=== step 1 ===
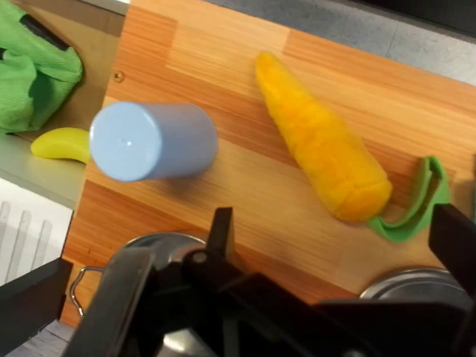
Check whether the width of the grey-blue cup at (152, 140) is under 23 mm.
no
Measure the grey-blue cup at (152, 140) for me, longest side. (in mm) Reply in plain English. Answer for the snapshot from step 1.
Lengthwise, the grey-blue cup at (152, 140) comes in at around 78 mm.
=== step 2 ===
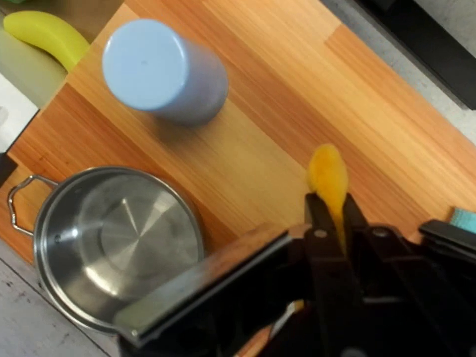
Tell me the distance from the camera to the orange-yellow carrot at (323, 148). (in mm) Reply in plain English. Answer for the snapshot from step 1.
The camera is separated from the orange-yellow carrot at (323, 148) by 193 mm.
